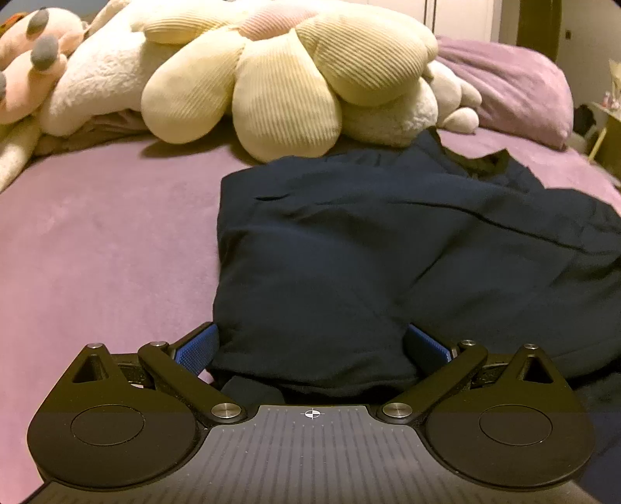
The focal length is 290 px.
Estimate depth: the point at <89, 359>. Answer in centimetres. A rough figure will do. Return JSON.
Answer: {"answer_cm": 7}
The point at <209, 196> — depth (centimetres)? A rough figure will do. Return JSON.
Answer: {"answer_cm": 30}
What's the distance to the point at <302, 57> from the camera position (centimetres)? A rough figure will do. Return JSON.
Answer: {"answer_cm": 31}
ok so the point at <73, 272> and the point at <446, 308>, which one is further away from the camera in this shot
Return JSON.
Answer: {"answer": "point at <73, 272>"}
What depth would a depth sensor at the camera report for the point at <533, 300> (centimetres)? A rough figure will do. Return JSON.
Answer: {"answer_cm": 14}
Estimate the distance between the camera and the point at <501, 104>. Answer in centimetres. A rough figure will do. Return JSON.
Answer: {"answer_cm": 47}
